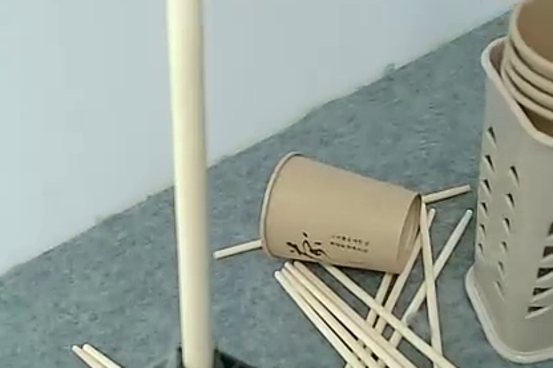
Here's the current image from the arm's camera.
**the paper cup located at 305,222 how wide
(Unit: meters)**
It measures about 0.064 meters.

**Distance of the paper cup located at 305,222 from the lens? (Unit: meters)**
Depth: 0.399 meters.

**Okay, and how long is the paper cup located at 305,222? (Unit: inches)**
I'd guess 4.1 inches.

